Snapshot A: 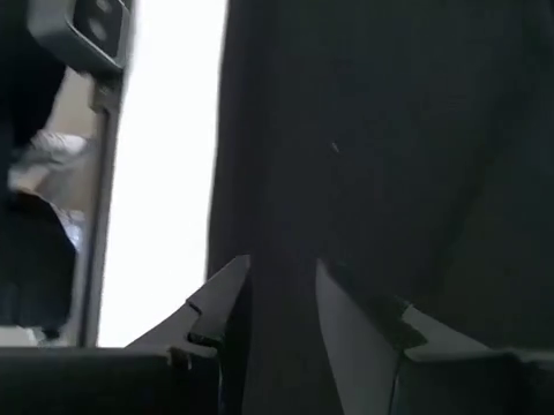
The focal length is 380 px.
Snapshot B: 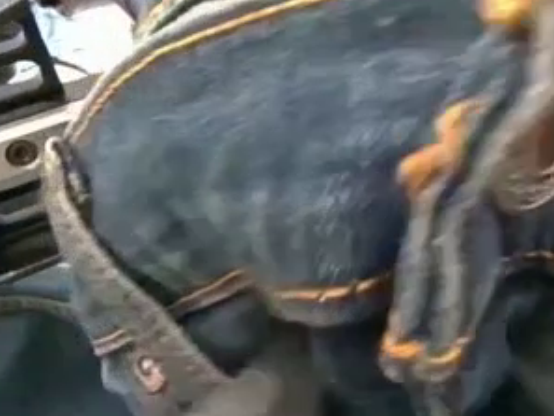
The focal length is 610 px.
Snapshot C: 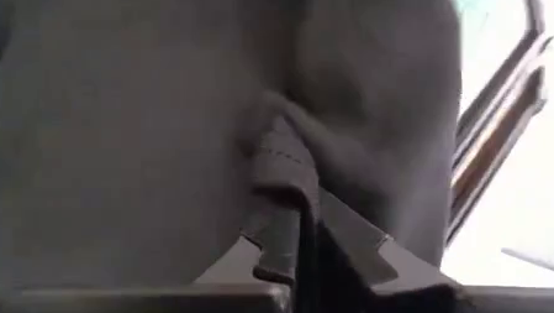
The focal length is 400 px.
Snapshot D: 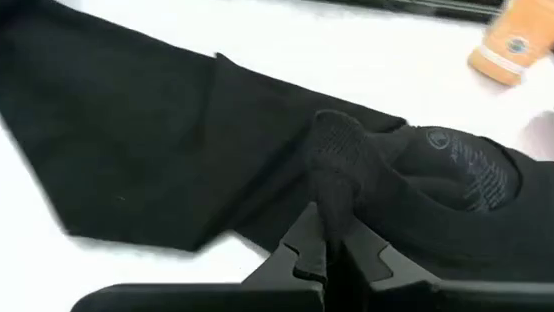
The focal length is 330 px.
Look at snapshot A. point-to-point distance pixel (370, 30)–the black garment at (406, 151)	7.2 cm
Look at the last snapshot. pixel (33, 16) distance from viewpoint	33.9 cm
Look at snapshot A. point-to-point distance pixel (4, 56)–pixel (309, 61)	64.9 cm
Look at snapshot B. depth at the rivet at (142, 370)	9.5 cm
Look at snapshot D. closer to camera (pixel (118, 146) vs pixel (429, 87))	pixel (118, 146)
